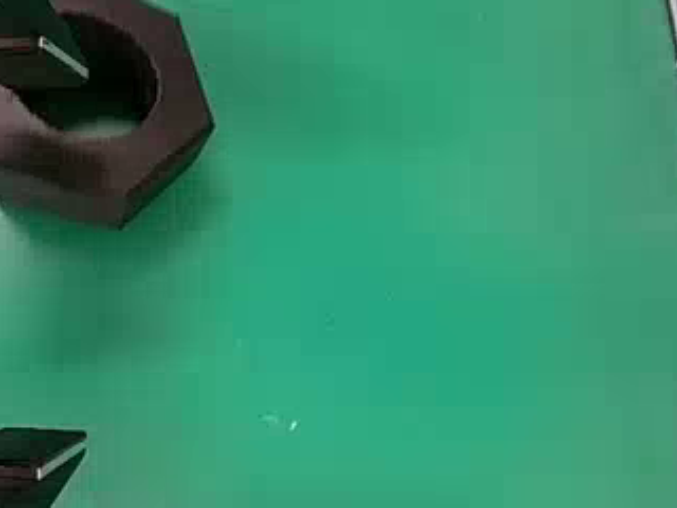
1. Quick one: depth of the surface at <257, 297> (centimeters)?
I'd estimate 23.0 cm.
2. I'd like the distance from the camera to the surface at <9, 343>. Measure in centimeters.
I'd estimate 17.4 cm.
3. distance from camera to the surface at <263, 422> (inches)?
8.6 in, roughly.
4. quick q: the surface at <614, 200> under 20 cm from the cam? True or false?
false
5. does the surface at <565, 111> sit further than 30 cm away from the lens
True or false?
true
